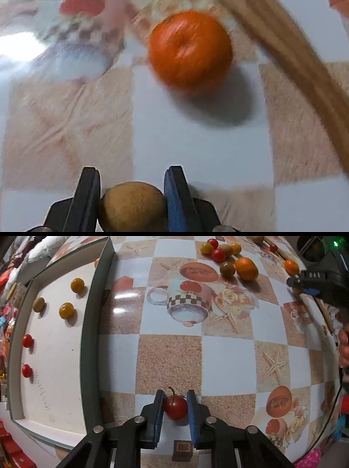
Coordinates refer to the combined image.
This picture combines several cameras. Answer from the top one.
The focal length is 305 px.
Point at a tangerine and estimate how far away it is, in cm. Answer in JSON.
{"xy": [190, 52], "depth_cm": 12.2}
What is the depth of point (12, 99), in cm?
15.4
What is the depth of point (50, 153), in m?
0.142
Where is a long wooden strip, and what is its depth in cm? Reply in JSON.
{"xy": [286, 41], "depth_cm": 14.1}
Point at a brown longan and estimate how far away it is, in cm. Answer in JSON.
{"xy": [132, 212], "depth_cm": 10.2}
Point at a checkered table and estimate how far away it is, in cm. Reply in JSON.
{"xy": [89, 119], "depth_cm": 14.7}
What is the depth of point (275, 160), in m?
0.132
